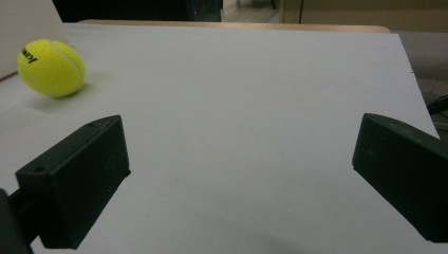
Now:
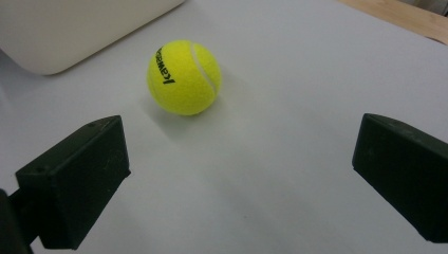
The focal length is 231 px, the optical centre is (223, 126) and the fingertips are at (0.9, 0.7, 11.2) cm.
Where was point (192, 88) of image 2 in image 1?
[53, 62]
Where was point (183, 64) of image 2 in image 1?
[42, 47]
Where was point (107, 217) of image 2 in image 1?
out of view
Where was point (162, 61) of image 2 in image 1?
[25, 50]
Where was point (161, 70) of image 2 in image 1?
[25, 55]
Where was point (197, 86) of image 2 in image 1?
[57, 61]
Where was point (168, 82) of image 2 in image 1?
[32, 60]
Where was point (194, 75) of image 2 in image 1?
[53, 53]
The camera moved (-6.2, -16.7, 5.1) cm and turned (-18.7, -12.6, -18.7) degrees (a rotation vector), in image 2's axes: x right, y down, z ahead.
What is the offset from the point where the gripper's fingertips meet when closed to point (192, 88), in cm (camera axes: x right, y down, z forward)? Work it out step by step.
Match in image 1: (53, 62)
Lens distortion: small
Without the rotation = (53, 62) rotated by (18.7, 12.6, 18.7) degrees = (140, -65)
Parallax in y = -65 − 88 = -153 px
Pixels from centre = -65 − 126 = -191 px
Depth = (focal length × move down − pixels from centre × move ahead) ÷ parallax = (231 × (-16.7) − (-191) × 5.1) ÷ (-153) = (-3857.7 − (-974.1)) ÷ (-153) = -2883.6 ÷ (-153) = 18.8 cm
Right of the camera = (x − centre x) × depth ÷ focal length = (192 − 223) × 18.8 ÷ 231 = -2.5 cm
Down from the camera = (y − centre y) × depth ÷ focal length = (88 − 126) × 18.8 ÷ 231 = -3.1 cm
Offset = (right, down, depth) − fingertips = (-2.5, -3.1, 18.8) − (0.9, 0.7, 11.2) = (-3.4, -3.8, 7.6) cm
Would the fingertips close on that exact spot? no
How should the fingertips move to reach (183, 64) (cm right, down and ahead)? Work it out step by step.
Match in image 1: (42, 47)
Lens distortion: small
Without the rotation = (42, 47) rotated by (18.7, 12.6, 18.7) degrees = (132, -87)
Parallax in y = -87 − 64 = -151 px
Pixels from centre = -87 − 126 = -213 px
Depth = (focal length × move down − pixels from centre × move ahead) ÷ parallax = (231 × (-16.7) − (-213) × 5.1) ÷ (-151) = (-3857.7 − (-1086.3)) ÷ (-151) = -2771.4 ÷ (-151) = 18.4 cm
Right of the camera = (x − centre x) × depth ÷ focal length = (183 − 223) × 18.4 ÷ 231 = -3.2 cm
Down from the camera = (y − centre y) × depth ÷ focal length = (64 − 126) × 18.4 ÷ 231 = -4.9 cm
Offset = (right, down, depth) − fingertips = (-3.2, -4.9, 18.4) − (0.9, 0.7, 11.2) = (-4.1, -5.6, 7.2) cm
Would the fingertips close on that exact spot? no
